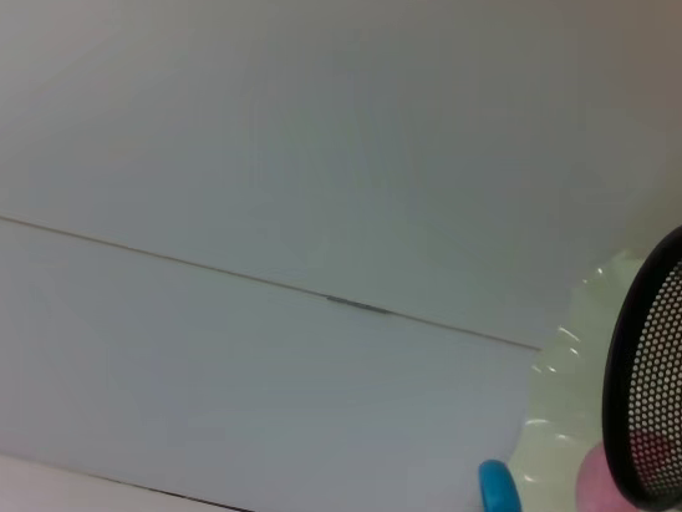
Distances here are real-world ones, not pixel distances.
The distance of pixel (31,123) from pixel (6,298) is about 202 millimetres.
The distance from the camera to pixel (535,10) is 364 millimetres.
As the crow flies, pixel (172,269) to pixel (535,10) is 315 millimetres.
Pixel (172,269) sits 553 millimetres from the camera.
